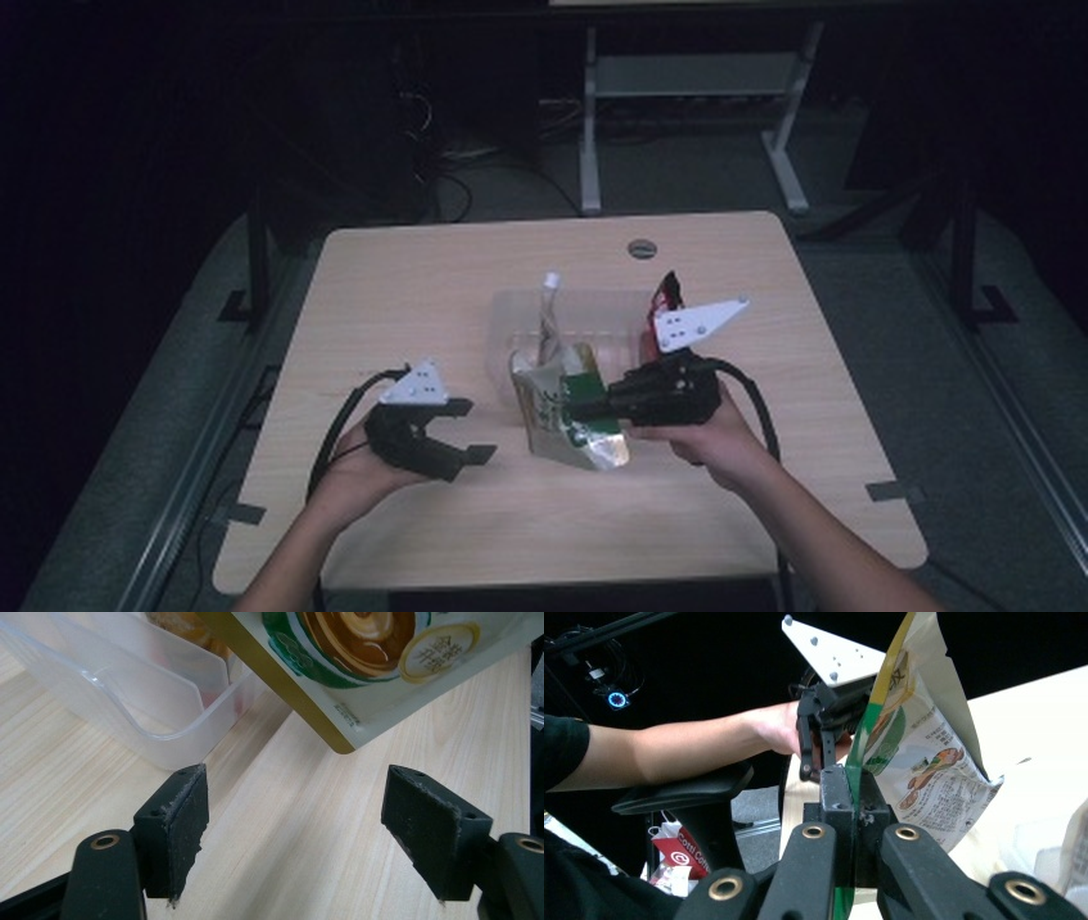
**Question:** How far is the point at (47, 769) from me, looking through this camera?
**Answer:** 7.4 inches

**Question:** How far does the camera sit from the point at (534, 755)?
**Answer:** 11.3 inches

**Question:** Is the gap between the camera and the point at (66, 801) smaller than 4 inches? Answer yes or no.
**Answer:** no

**Question:** Camera-to-point at (180, 702) range?
**Answer:** 6.8 inches

**Question:** Do you think the point at (422, 862) or the point at (464, 786) is closer to the camera?
**Answer:** the point at (422, 862)

**Question:** What's the depth to the point at (518, 686)?
**Answer:** 10.5 inches

**Question:** How far would I have to move to get from the point at (464, 786) to the point at (518, 686) in a straight line?
**Answer:** 5.9 inches

